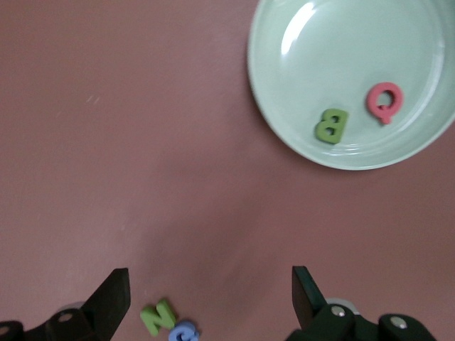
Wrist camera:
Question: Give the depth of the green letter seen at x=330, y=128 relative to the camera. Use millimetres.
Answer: It's roughly 261 millimetres from the lens.

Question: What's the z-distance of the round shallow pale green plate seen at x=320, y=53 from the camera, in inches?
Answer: I'd estimate 10.0 inches.

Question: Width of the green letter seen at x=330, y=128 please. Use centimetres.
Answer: Best guess: 2.3 centimetres.

